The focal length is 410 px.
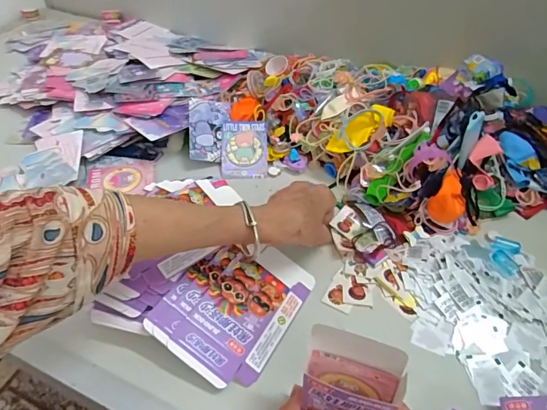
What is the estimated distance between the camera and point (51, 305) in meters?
0.294

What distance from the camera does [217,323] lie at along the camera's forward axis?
38.2 cm

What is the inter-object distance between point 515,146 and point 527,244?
0.127 metres

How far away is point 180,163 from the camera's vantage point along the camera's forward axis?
57.9 centimetres

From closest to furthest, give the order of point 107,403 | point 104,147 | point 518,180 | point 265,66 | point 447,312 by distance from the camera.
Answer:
point 107,403, point 447,312, point 518,180, point 104,147, point 265,66

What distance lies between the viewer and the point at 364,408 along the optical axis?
0.936ft

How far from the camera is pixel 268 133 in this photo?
590 mm

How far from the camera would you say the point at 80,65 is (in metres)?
0.729

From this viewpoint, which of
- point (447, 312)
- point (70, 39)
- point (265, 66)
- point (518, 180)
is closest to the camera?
point (447, 312)

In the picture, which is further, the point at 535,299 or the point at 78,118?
the point at 78,118

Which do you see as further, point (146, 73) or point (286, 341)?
point (146, 73)

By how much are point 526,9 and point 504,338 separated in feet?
1.724

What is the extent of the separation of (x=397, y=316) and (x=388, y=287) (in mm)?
32

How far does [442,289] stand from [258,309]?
188 millimetres

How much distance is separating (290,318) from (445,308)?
0.155 meters

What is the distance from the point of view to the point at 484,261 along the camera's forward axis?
1.485 ft

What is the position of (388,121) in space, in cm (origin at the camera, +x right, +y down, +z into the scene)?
(14.6, -10.6, 52.5)

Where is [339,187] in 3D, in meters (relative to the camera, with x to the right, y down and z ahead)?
(0.087, -0.023, 0.547)

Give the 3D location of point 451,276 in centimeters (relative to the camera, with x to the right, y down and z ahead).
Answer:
(18.5, 7.4, 43.2)

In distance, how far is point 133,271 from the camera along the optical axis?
15.22 inches

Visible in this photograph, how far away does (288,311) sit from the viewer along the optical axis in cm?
41.4

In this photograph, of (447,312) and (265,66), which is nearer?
(447,312)

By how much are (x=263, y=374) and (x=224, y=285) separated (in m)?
0.090
